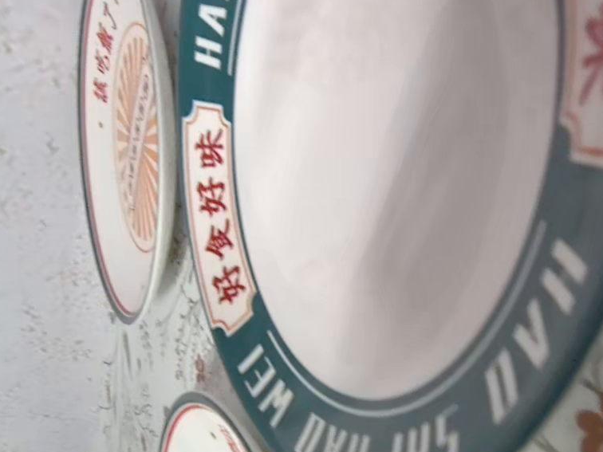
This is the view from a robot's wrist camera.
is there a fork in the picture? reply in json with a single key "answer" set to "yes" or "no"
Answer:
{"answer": "no"}
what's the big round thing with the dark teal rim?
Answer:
a white plate
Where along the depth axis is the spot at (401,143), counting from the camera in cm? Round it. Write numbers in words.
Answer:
Thirteen centimetres
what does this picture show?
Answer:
a sideways, slightly blurry close-up of an empty white plate with a teal rim and red chinese characters, next to other white dishes on a pale patterned surface.
